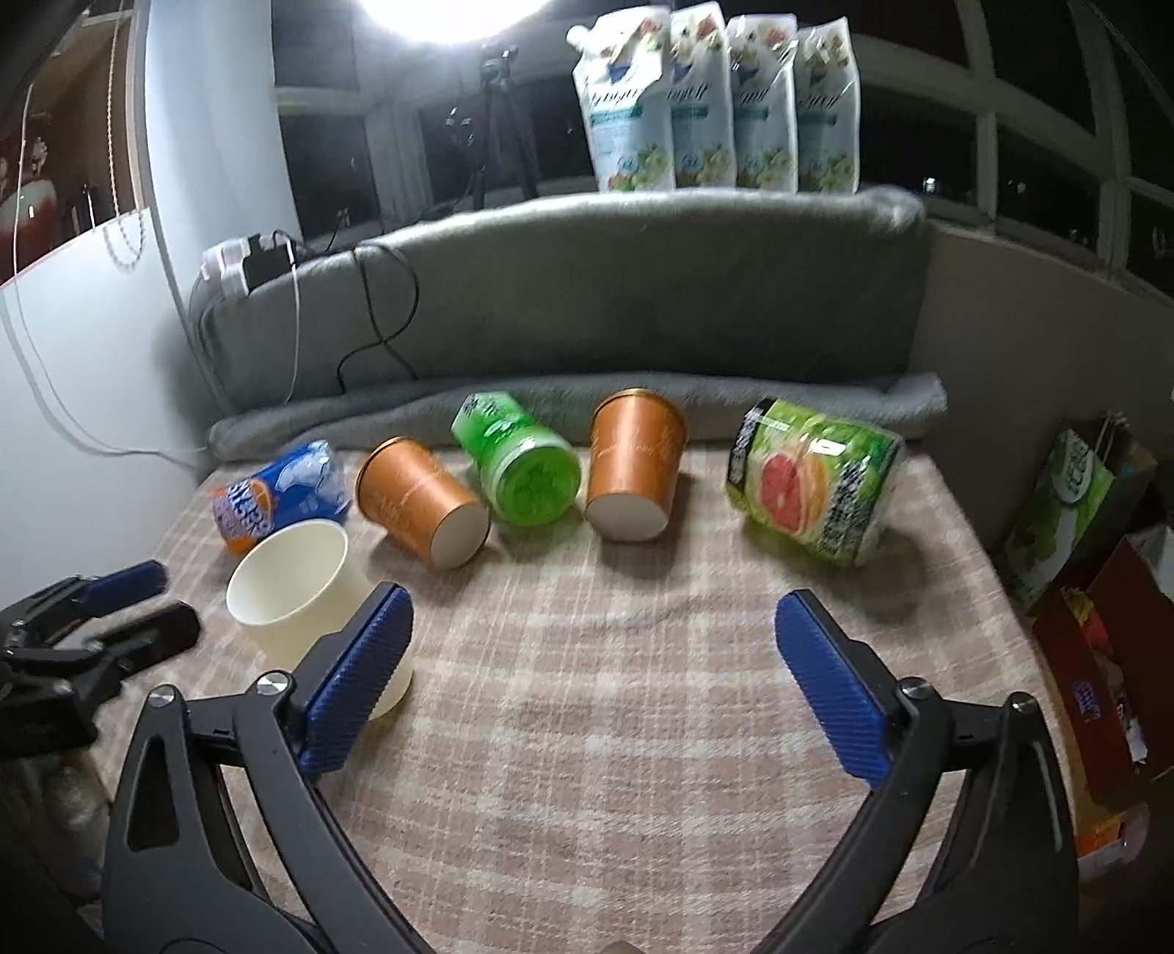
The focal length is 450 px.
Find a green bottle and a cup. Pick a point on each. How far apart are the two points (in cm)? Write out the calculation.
Green bottle: pixel (527, 465), depth ≈ 28.4 cm
Cup: pixel (637, 428), depth ≈ 28.8 cm
Offset in the image plane ≈ 7.4 cm
Depth offset = 28.8 - 28.4 = 0.4 cm
Straight-line distance = √(offset in the image plane² + depth offset²) = √(7.4² + 0.4²) = 7.4 cm
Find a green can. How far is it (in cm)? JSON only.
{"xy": [808, 475], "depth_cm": 22.3}
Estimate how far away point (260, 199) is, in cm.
51.3
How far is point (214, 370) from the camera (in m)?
0.45
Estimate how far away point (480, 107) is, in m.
0.33
